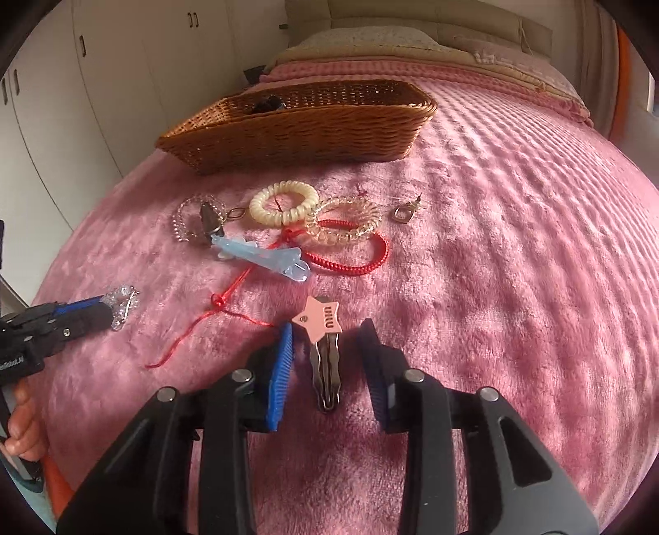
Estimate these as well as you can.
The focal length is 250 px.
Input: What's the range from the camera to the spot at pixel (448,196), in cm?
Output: 18.2 cm
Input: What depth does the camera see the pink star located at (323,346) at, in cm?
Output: 11.1 cm
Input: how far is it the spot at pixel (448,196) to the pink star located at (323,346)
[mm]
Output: 152 mm
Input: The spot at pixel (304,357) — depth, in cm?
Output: 11.4 cm
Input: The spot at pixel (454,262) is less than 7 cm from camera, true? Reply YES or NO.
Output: NO
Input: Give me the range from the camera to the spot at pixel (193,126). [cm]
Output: 25.7 cm
